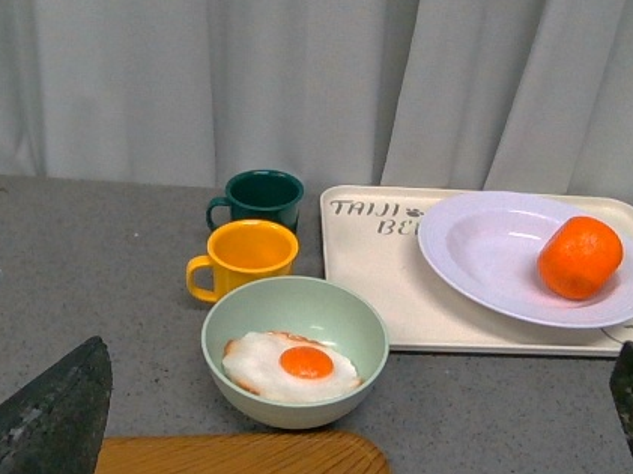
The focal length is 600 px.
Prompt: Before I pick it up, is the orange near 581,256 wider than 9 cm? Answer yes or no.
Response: No.

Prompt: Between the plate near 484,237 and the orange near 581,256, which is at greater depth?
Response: Probably the plate.

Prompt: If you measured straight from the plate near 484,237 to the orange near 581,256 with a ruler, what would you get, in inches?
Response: It's about 5.4 in.

